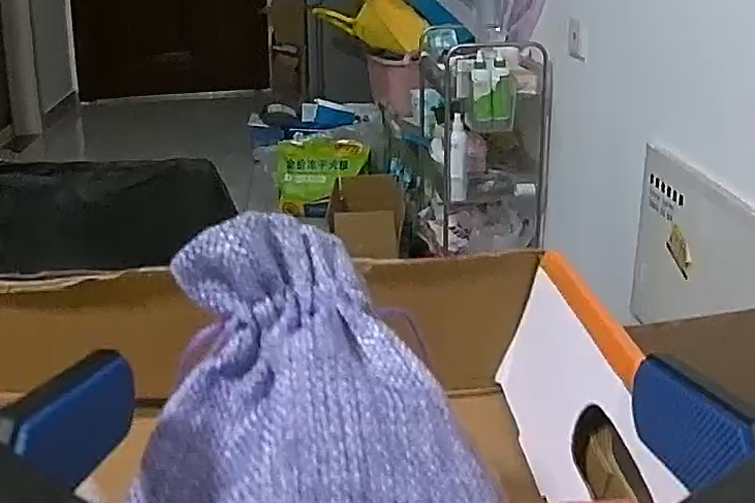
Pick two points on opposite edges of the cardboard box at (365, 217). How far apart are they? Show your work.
Actual size ≈ 19.1 cm
Edges: (328, 217), (404, 217)
Apparent size = 404 − 328 = 76 px
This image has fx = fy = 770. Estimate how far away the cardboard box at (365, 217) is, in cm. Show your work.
Depth = focal length × actual size / apparent size = 770 × 19.1 / 76 = 193.5 cm
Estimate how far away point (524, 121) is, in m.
1.849
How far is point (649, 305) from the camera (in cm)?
128.2
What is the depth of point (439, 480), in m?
0.141
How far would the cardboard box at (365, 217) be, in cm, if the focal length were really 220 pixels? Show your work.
Depth = focal length × actual size / apparent size = 220 × 19.1 / 76 = 55.3 cm
